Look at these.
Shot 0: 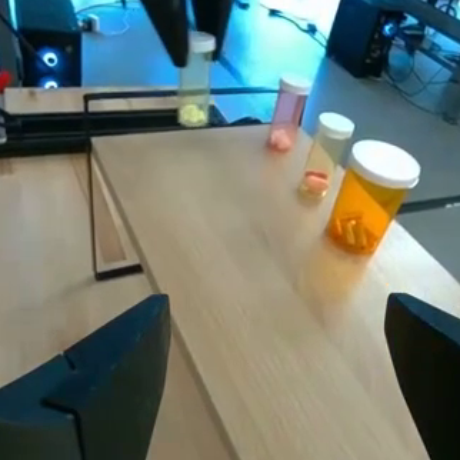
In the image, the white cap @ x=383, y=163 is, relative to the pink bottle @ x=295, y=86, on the right.
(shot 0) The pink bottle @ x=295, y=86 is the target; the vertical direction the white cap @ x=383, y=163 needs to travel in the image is up.
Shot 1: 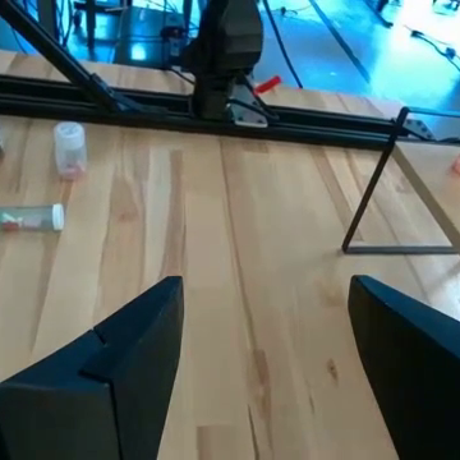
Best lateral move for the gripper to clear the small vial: right.
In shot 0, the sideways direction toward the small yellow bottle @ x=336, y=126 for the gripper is right.
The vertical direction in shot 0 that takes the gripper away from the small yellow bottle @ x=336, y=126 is down.
